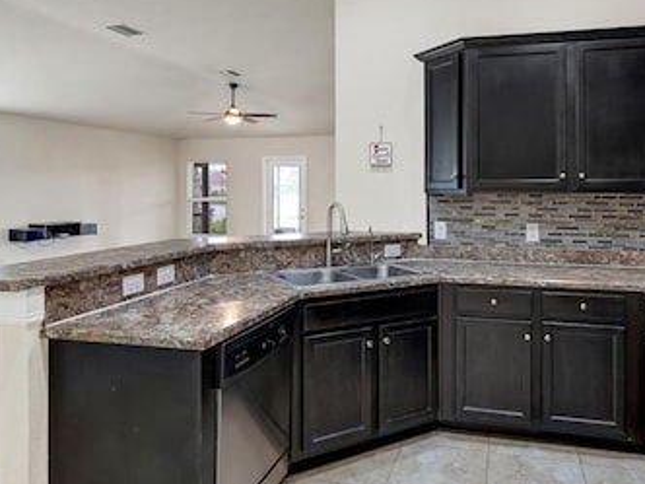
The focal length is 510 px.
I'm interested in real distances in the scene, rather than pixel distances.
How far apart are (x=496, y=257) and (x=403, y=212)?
72 centimetres

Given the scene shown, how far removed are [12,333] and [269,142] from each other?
8.43 meters

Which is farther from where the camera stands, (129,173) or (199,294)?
(129,173)

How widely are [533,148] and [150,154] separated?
8.61 m

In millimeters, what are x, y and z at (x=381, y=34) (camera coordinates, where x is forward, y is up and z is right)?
(3514, 1514, 439)

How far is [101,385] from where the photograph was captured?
6.46ft

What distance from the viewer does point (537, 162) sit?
2.93m

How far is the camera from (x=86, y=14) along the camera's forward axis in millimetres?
4578

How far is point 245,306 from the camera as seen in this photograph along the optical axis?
2.27 metres

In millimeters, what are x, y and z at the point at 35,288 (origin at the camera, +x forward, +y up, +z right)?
(1898, -140, -948)

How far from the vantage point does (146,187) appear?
1013 centimetres

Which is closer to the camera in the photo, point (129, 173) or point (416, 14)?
point (416, 14)

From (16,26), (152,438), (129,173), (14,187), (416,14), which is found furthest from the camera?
(129,173)

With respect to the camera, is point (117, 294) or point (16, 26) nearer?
point (117, 294)

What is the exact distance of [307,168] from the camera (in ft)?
32.2

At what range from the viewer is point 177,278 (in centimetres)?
268

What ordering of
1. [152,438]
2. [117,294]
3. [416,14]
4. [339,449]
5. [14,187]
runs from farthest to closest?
1. [14,187]
2. [416,14]
3. [339,449]
4. [117,294]
5. [152,438]

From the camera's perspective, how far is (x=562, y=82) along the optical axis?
2814 mm

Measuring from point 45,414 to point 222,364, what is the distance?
0.64 meters

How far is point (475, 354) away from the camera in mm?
2850

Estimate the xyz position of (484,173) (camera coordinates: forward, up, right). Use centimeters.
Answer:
(305, 43, 102)

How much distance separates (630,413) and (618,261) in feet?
3.07

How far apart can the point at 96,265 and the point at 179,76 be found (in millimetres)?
5258
